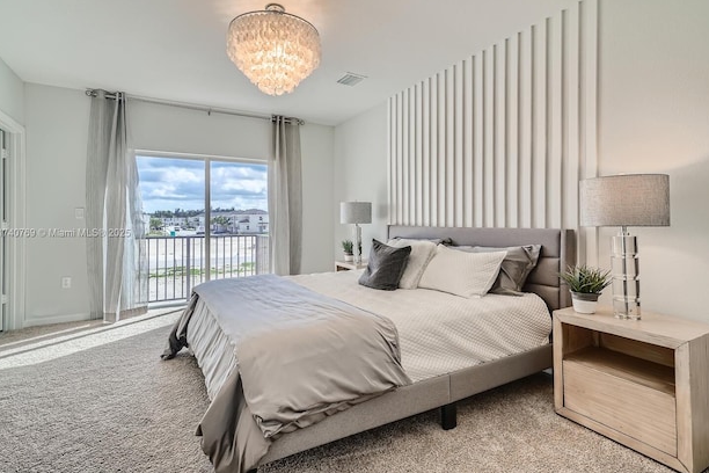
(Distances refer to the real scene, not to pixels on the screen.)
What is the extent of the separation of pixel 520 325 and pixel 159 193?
4.51m

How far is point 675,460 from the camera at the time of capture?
1645 mm

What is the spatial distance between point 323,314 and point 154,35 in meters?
2.70

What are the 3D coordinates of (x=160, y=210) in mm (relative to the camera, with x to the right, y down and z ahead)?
(-2573, -347, 4755)

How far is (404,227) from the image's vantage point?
160 inches

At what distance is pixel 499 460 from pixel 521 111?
2451 mm

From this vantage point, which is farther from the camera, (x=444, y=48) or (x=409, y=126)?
(x=409, y=126)

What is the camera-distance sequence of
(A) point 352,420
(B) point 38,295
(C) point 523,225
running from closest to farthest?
(A) point 352,420, (C) point 523,225, (B) point 38,295

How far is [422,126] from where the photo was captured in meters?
3.89

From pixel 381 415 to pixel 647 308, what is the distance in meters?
1.79

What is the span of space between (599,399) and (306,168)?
14.9 ft

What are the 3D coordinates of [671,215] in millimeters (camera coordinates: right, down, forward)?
(1859, -126, 2104)

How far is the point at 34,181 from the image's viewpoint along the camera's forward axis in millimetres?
3966

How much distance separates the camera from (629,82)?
2.26 m

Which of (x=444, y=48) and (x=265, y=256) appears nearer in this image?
(x=444, y=48)

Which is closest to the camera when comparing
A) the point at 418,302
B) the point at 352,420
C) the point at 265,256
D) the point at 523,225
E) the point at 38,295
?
the point at 352,420

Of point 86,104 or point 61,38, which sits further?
point 86,104

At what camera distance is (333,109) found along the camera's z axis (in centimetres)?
485

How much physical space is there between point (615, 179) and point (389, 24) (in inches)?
75.2

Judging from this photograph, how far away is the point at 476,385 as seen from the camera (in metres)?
2.11

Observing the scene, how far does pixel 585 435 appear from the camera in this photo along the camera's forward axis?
6.37 ft

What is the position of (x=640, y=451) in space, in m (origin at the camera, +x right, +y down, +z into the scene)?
(1.41, 1.06, 1.77)

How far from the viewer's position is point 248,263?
553 cm
